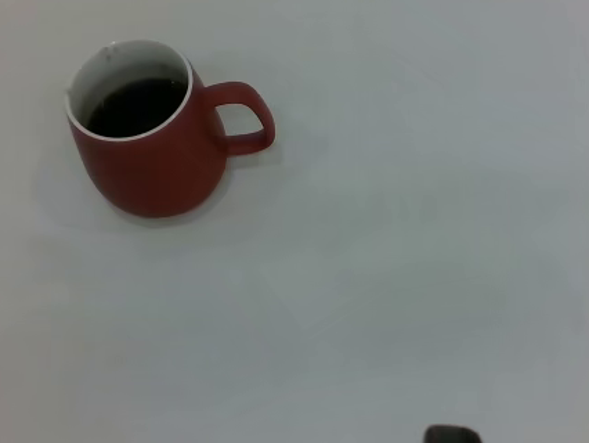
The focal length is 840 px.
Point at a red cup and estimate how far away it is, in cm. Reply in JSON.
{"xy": [162, 170], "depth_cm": 52.7}
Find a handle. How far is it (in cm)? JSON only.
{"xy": [227, 93], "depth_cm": 55.3}
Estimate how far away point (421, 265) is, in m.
0.537
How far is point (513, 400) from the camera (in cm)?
48.8
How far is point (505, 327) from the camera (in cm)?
51.1
